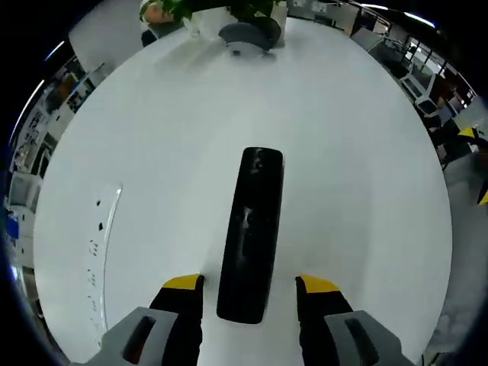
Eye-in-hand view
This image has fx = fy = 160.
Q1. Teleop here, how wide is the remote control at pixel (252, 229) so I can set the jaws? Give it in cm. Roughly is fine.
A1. I'd say 4 cm.

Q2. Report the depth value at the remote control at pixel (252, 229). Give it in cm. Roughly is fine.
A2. Close to 12 cm.

